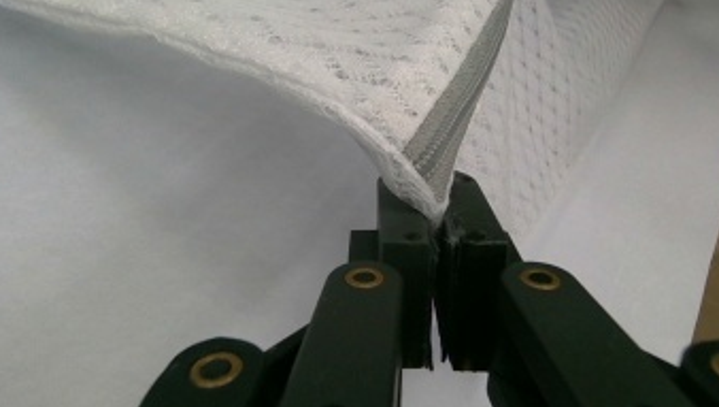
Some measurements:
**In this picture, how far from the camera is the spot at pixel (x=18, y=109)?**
approximately 0.110 meters

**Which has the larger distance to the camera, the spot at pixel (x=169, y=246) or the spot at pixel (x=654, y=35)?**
the spot at pixel (x=654, y=35)

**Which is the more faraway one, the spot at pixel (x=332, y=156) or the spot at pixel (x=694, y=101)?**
the spot at pixel (x=694, y=101)

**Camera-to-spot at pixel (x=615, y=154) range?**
approximately 0.188 meters

